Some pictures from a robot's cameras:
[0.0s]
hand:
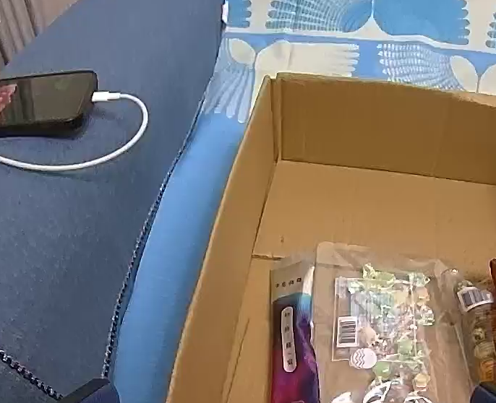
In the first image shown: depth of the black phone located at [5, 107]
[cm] 40.4
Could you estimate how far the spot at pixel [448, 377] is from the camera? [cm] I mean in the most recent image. 35.1
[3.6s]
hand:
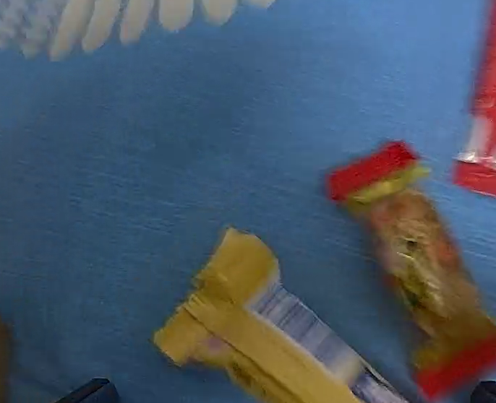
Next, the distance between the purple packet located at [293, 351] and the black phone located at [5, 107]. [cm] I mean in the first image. 29.6
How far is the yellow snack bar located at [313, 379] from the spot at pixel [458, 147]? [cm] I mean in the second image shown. 7.9
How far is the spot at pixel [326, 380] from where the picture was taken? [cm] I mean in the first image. 35.3
